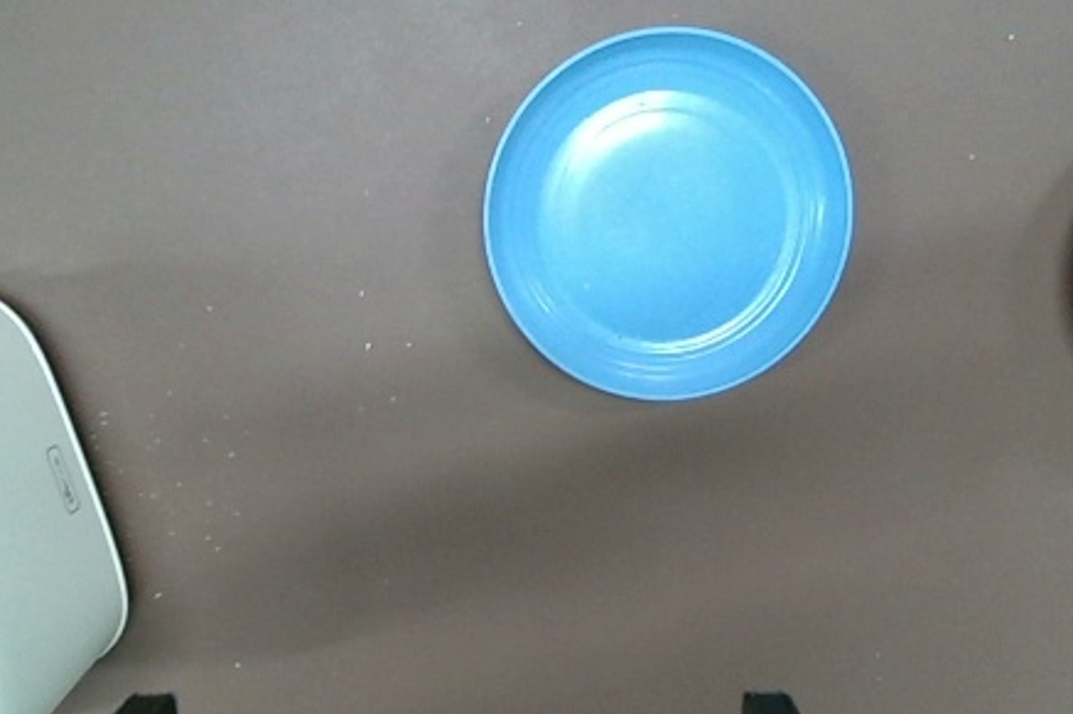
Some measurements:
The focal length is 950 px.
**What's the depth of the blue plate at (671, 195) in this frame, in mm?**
520 mm

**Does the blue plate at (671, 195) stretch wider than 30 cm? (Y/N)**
N

